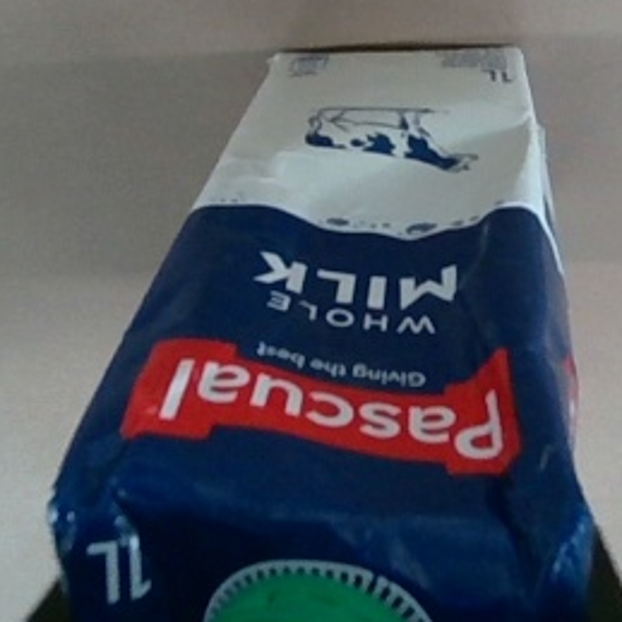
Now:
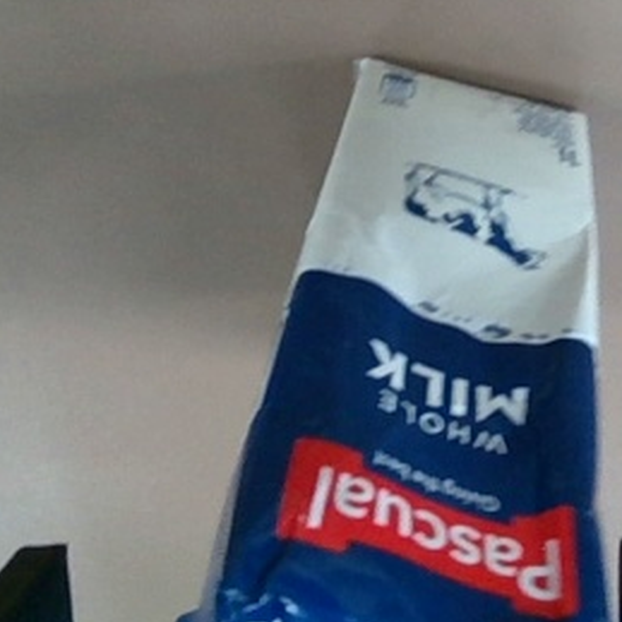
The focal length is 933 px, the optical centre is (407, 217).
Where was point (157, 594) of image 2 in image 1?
hidden
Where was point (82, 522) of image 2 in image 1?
hidden
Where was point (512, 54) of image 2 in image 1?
[448, 3]
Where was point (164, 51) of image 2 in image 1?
[83, 35]
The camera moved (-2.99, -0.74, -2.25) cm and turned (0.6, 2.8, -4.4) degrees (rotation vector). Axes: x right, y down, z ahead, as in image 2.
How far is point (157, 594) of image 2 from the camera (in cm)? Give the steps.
Match in image 1: hidden, so can't triangulate
Depth ≈ 47.9 cm
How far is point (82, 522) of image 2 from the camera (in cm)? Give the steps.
Match in image 1: hidden, so can't triangulate
Depth ≈ 45.0 cm
